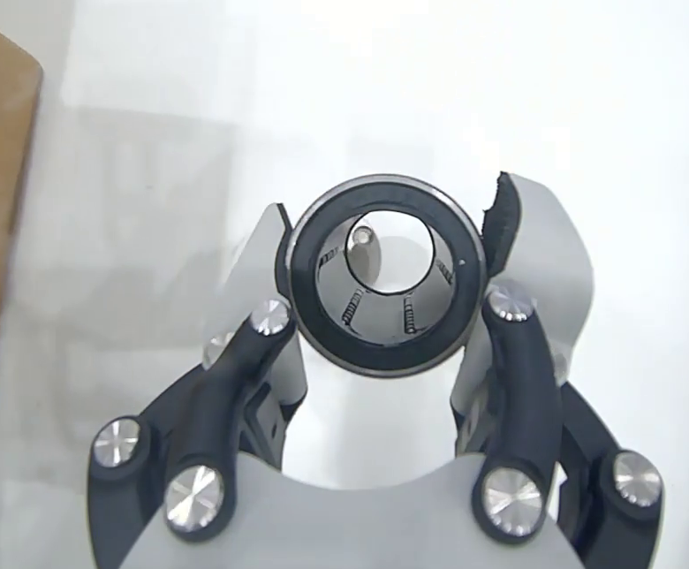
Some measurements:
[request] What's the 3D distance the short metal cylinder seen at [388, 349] to the surface at [198, 352], in inches?
[reply] ~7.4in
[request] If you measured straight from the surface at [18, 3] to the surface at [11, 539] with a ruler, what would you get, in inches?
[reply] ~13.6in
[request] Determine the additional camera distance of the surface at [198, 352] over the short metal cylinder seen at [388, 349]. Give it in inches.
[reply] ~6.3in
[request] Estimate the camera's range to the surface at [131, 396]. Give it in inches.
[reply] ~10.5in
[request] how far away is the surface at [11, 539] from the camera in this shot
Give it in inches.
[reply] ~10.7in
